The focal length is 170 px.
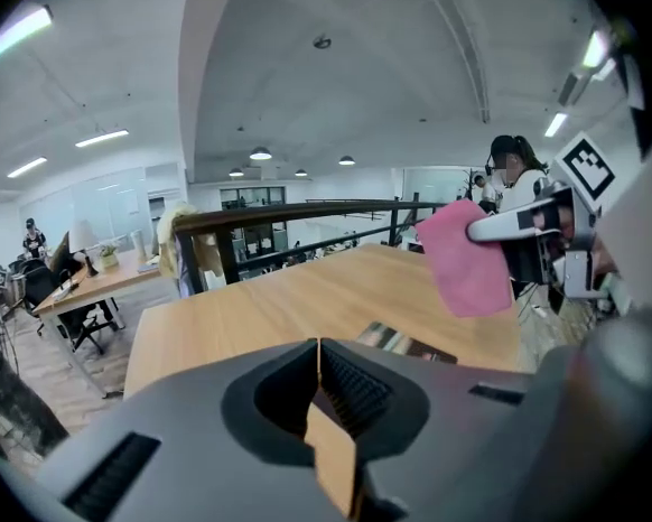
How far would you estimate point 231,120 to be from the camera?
2.790m

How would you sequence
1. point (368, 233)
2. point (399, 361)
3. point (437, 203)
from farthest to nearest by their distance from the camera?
1. point (437, 203)
2. point (368, 233)
3. point (399, 361)

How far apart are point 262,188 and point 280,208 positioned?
18.405ft

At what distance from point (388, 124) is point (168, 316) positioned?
5541mm

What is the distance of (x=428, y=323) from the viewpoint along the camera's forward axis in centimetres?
37.1

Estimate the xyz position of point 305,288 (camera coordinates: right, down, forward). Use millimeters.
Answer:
(-67, 90, 541)

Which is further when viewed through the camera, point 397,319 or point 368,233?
point 368,233

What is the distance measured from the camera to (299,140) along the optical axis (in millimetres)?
4505

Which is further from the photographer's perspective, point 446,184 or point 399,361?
point 446,184

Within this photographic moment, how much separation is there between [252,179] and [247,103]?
302.0cm

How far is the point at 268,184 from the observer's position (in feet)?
17.867

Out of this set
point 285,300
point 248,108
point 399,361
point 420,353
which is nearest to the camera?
point 399,361

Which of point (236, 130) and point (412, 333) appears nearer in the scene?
point (412, 333)

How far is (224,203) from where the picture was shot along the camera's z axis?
4.945m

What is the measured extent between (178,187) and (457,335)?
5.289m

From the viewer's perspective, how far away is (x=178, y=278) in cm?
53.6

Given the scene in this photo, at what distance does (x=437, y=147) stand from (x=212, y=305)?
5386 mm

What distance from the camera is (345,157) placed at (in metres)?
4.712

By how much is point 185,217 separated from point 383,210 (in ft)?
4.059

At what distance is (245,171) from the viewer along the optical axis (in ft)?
16.350

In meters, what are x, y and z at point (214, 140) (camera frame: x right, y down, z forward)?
(-2.989, -3.294, 3.419)

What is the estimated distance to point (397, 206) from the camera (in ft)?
4.446

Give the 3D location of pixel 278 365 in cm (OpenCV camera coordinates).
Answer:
(-2.2, 4.9, 7.0)
